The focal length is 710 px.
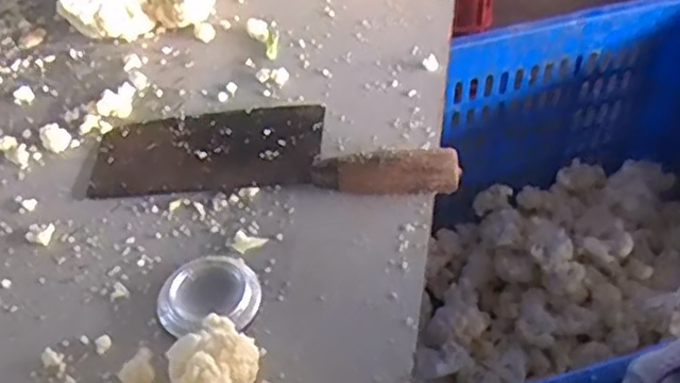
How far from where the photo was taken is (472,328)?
2.276ft

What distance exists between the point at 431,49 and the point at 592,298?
30.4 cm

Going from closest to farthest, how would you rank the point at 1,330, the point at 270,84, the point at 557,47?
the point at 1,330
the point at 270,84
the point at 557,47

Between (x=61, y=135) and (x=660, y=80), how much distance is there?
23.09 inches

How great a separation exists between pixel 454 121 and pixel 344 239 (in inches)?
11.65

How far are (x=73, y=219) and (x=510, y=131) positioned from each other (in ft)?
1.516

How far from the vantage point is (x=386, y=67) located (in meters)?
0.599

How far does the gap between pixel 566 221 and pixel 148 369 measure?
21.08 inches

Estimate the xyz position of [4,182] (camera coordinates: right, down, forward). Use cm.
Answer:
(-25.0, -0.7, 53.2)

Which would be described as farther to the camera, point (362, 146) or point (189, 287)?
point (362, 146)

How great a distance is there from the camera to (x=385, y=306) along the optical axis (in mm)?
448

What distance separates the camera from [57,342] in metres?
0.438

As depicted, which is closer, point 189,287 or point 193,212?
point 189,287

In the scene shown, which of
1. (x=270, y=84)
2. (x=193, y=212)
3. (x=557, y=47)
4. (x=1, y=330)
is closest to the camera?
(x=1, y=330)

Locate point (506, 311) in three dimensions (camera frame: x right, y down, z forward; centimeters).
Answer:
(17.3, 12.4, 74.2)

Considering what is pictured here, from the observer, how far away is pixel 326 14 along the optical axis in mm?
651

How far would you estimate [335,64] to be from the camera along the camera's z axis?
0.608 metres

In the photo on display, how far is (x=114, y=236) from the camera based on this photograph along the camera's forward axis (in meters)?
0.495

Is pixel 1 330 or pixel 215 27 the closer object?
pixel 1 330

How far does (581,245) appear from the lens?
73.5 centimetres

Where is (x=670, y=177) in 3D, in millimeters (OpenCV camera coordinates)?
(378, -16, 815)

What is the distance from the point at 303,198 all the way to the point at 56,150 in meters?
0.200

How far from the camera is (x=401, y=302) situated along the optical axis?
0.449m
